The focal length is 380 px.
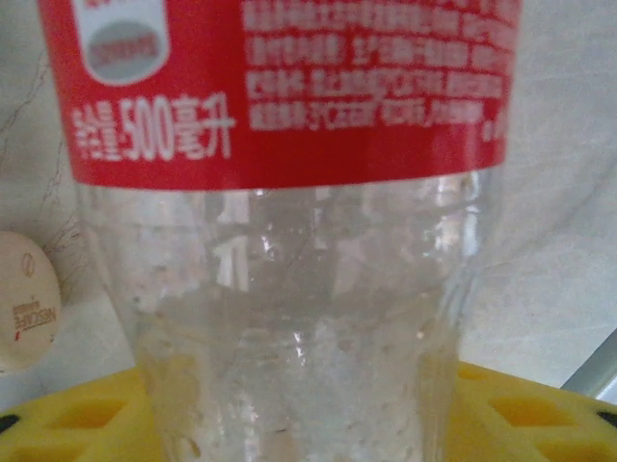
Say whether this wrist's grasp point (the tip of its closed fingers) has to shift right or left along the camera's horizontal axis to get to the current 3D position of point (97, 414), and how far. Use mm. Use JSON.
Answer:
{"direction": "left", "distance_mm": 39}

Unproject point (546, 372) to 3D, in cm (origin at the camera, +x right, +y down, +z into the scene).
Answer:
(7.3, 4.2, 11.3)

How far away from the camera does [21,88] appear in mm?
85

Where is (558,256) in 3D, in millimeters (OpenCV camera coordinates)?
(69, 7, 101)

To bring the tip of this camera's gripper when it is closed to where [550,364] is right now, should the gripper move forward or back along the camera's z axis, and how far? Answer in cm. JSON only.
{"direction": "forward", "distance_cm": 1.9}

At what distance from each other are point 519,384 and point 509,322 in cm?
3.8

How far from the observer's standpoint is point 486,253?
9.9 centimetres

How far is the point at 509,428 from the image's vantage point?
0.191 feet

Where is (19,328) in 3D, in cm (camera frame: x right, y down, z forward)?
(-6.1, 2.1, 8.1)

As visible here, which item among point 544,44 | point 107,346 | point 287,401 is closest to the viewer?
point 287,401

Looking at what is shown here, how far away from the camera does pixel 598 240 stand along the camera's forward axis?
10.0 cm

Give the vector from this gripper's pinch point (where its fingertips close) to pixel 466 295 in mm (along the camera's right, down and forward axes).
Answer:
(41, -19, 5)

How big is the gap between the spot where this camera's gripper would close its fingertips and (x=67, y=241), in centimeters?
6.9

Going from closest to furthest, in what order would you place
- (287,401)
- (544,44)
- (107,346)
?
1. (287,401)
2. (544,44)
3. (107,346)

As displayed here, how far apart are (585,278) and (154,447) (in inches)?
4.46

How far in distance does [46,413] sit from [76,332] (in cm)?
4.6

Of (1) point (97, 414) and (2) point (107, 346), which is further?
(2) point (107, 346)

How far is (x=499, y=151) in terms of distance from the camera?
0.087 meters

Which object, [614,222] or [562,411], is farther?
[614,222]

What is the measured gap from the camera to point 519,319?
0.107 metres

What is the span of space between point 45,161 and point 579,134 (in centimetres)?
12.9

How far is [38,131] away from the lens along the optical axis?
0.088 metres

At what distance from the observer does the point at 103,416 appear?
71mm

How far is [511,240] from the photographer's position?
0.099 m

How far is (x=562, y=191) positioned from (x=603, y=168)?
1.1 cm

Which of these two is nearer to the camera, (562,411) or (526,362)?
(562,411)

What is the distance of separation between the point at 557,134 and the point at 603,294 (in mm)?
49
